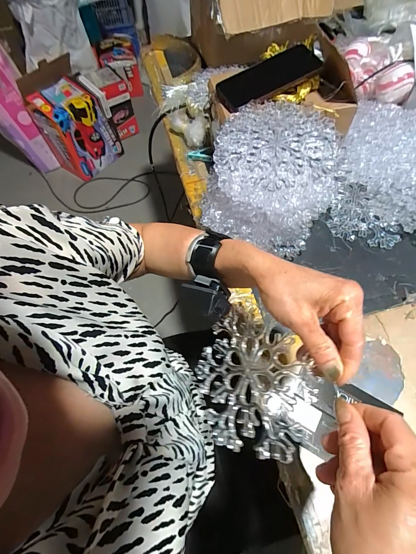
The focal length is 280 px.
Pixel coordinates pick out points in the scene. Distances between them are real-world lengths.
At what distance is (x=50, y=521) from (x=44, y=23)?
1947 millimetres

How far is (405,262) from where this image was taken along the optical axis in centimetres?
45.7

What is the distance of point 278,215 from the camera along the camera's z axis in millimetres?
387

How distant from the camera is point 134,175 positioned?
5.477ft

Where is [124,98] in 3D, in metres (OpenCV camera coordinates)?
(-0.478, -1.023, 1.620)

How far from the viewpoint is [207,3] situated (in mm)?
629

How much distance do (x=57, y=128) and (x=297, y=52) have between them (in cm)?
131.7

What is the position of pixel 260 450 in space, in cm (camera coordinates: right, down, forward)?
(5.0, 16.2, 26.4)

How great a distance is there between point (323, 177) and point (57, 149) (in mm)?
1617

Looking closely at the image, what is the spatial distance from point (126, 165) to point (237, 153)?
1.491 meters

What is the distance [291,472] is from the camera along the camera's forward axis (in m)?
0.330

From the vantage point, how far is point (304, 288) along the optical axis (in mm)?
231

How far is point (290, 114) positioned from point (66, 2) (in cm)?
166.6

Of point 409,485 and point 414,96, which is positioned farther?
point 414,96

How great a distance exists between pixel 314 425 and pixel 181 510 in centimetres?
19.1

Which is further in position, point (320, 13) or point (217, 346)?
point (320, 13)

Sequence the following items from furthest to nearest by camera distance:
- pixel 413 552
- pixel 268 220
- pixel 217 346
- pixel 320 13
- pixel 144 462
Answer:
pixel 320 13 → pixel 268 220 → pixel 217 346 → pixel 144 462 → pixel 413 552

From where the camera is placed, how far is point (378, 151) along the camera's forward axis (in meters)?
0.518

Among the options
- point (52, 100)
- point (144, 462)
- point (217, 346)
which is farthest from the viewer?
point (52, 100)

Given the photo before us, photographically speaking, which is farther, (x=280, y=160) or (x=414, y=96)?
(x=414, y=96)

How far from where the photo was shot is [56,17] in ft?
4.490

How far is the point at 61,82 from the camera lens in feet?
4.589

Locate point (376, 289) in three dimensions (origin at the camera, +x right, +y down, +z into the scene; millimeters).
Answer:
(262, 19, 437)
